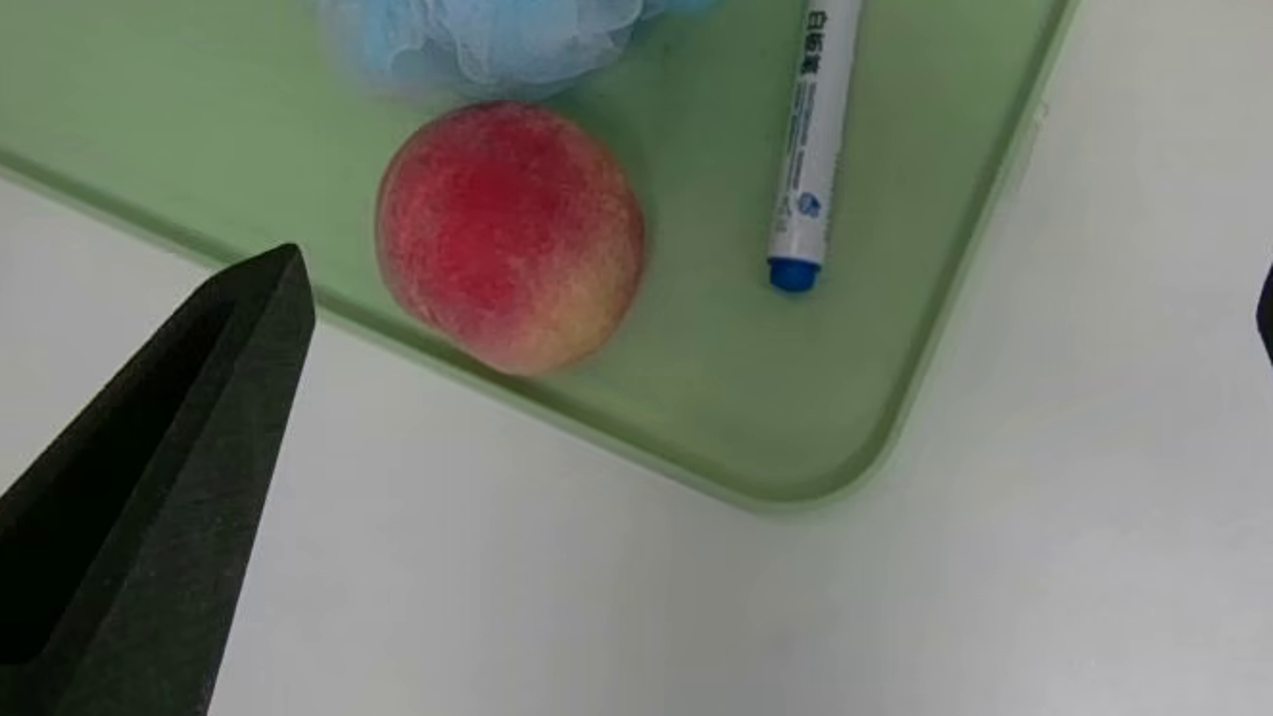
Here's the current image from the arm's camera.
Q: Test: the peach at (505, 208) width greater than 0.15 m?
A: No.
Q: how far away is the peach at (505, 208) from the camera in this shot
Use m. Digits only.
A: 0.314
